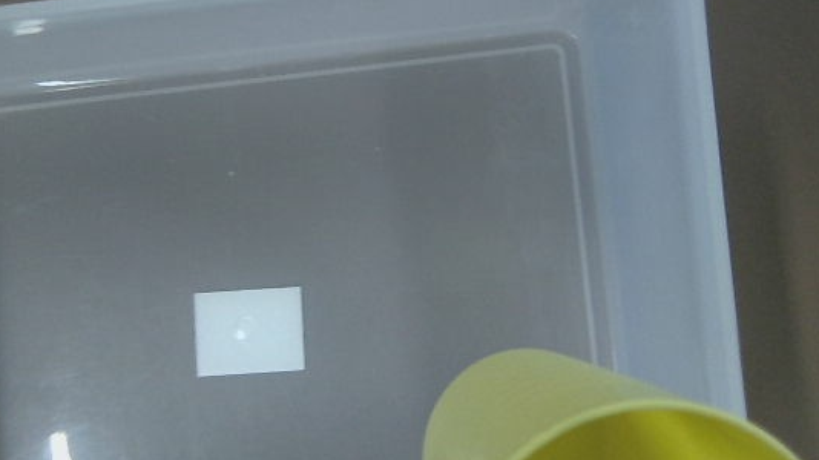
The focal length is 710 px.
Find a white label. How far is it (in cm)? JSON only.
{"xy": [249, 333], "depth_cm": 29.9}
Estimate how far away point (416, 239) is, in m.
0.30
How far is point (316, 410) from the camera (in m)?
0.30
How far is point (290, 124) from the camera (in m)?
0.30
